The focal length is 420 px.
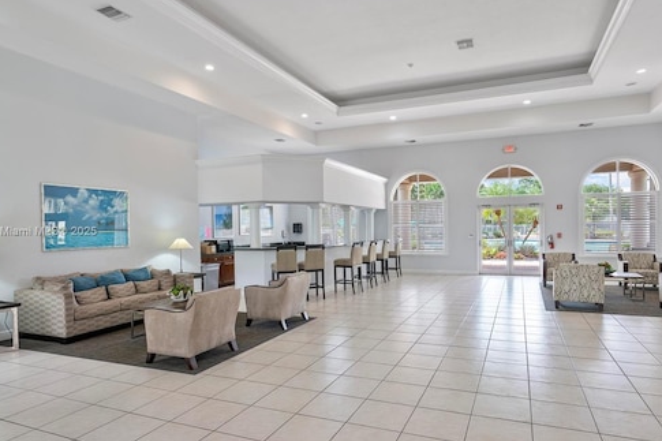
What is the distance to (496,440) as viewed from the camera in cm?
263

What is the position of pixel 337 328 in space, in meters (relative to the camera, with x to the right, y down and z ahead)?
(0.11, 1.50, 5.77)

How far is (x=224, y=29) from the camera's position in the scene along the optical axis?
6.35 meters

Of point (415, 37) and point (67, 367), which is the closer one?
point (67, 367)

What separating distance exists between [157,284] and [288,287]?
261 cm

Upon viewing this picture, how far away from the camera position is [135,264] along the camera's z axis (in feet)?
24.7

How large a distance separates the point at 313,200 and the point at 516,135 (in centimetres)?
580

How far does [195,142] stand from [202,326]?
5.29 metres

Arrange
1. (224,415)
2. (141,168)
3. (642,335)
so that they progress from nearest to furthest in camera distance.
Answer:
(224,415) → (642,335) → (141,168)

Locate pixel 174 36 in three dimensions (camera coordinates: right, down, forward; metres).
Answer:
(-2.13, -2.52, 5.97)

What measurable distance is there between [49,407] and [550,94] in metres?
9.35

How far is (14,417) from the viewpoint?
336 centimetres

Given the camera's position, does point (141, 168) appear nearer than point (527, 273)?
Yes

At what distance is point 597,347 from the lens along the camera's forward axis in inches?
178

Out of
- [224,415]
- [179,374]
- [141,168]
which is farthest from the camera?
[141,168]

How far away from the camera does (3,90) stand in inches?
229

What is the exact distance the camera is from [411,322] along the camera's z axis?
19.6ft

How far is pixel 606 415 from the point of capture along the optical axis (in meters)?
2.90

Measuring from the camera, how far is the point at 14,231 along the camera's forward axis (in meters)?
5.87

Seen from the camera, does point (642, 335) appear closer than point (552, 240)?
Yes

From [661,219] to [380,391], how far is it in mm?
9883

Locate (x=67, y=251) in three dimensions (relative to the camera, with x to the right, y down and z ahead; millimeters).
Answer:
(-3896, 478, 6509)

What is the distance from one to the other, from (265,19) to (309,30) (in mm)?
670
